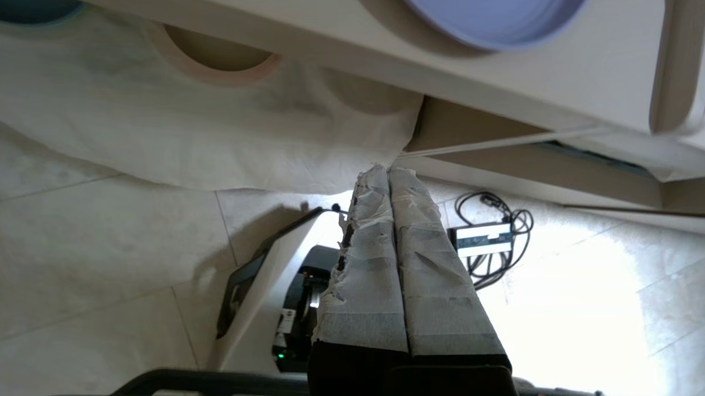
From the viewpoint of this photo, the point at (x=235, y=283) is 877 mm away.
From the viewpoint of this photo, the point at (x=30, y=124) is 585 mm away.
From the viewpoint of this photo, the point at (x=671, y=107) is 327 mm away.
